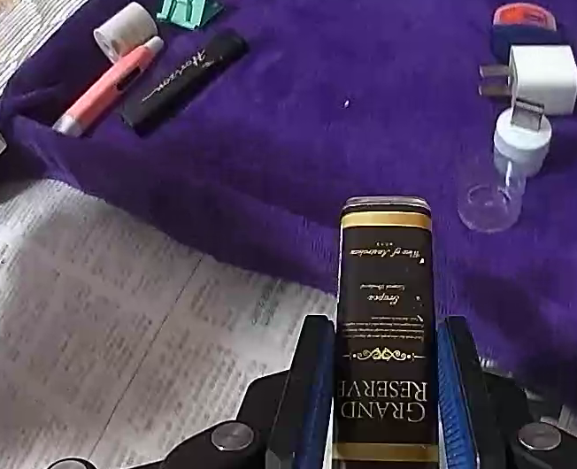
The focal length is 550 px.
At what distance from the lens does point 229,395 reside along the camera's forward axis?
20.2cm

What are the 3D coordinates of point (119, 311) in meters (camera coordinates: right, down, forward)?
(-0.076, 0.034, 0.234)

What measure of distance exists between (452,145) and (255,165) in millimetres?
91

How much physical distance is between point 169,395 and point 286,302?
0.200ft

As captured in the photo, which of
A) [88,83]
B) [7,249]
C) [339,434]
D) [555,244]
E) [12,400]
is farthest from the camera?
[88,83]

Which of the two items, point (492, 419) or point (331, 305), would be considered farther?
point (331, 305)

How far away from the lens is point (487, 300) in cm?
16.0

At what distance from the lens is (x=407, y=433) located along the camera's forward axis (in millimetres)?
109

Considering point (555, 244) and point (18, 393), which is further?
point (18, 393)

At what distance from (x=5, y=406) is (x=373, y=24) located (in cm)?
27.5

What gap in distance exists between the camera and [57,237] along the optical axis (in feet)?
0.875

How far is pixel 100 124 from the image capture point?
0.297 metres

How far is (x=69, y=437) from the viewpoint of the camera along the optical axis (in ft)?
0.677

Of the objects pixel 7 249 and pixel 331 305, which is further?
pixel 7 249

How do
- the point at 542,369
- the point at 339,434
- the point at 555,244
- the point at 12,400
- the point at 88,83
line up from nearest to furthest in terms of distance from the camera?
the point at 339,434
the point at 542,369
the point at 555,244
the point at 12,400
the point at 88,83

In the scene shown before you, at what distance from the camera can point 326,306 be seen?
0.211m

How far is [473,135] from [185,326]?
0.495 ft

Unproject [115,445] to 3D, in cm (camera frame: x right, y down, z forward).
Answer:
(-7.2, 8.4, 20.0)

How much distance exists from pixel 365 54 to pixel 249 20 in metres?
0.085

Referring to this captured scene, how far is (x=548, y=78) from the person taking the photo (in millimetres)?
207

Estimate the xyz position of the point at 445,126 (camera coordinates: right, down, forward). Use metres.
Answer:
(0.071, -0.049, 0.237)

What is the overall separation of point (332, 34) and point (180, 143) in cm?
10.5

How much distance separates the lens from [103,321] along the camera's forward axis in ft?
0.765
